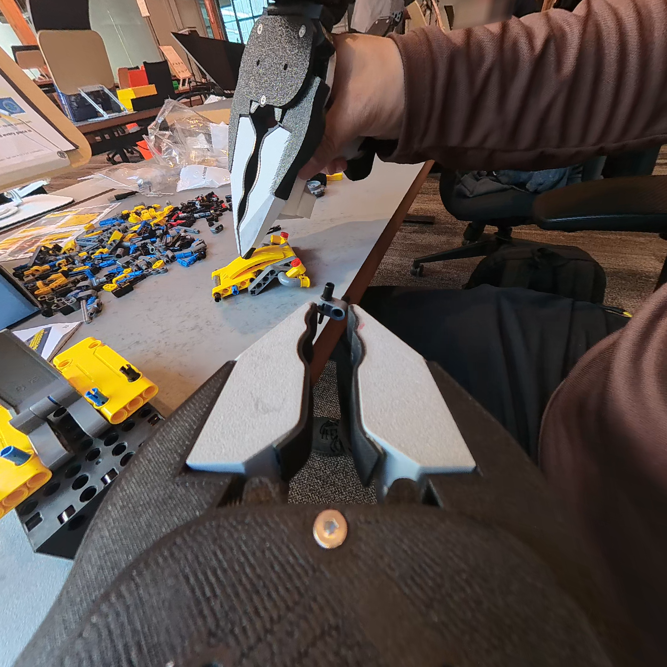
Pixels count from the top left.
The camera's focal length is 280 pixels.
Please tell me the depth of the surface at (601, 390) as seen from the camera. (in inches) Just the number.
6.7

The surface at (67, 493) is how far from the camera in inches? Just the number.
4.4

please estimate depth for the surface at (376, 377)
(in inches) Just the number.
3.5

